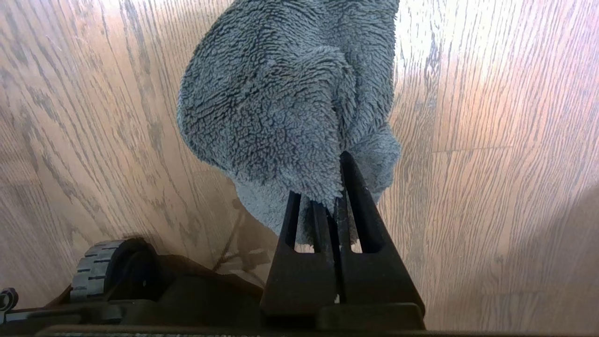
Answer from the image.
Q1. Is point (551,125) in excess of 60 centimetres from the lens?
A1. No.

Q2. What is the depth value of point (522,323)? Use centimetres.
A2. 61.7 centimetres.

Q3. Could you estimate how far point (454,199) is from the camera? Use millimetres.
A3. 493 millimetres.

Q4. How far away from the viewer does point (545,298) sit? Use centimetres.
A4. 59.5 centimetres.

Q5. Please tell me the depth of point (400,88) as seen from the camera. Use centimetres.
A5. 42.0 centimetres.

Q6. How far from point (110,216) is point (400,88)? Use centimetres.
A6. 50.3 centimetres.

